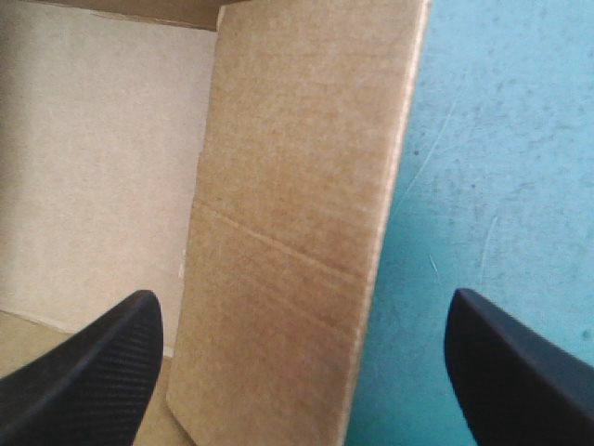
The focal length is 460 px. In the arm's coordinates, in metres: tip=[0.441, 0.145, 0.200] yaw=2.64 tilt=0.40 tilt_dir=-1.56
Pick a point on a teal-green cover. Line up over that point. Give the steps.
Teal-green cover: at (501, 139)
Going straight down, the gripper lands at: (312, 305)
Offset right in the picture ≈ 0.074 m
Offset up in the picture ≈ 0.062 m
Picture right, in the arm's axes = (cos(yaw), sin(yaw)) = (cos(2.64), sin(2.64)) = (-0.877, 0.481)
Picture up, in the arm's axes = (-sin(yaw), cos(yaw)) = (-0.481, -0.877)
Move = offset right × picture right + offset up × picture up = 0.074 × (-0.877, 0.481) + 0.062 × (-0.481, -0.877) = (-0.095, -0.019) m
Goal = tip + move = (0.441, 0.145) + (-0.095, -0.019) = (0.346, 0.126) m
Distance to move = √((-0.095)² + (-0.019)²) = 0.097 m
Lined up to begin with (within 0.02 m)? 0.097 ≥ 0.02, so no
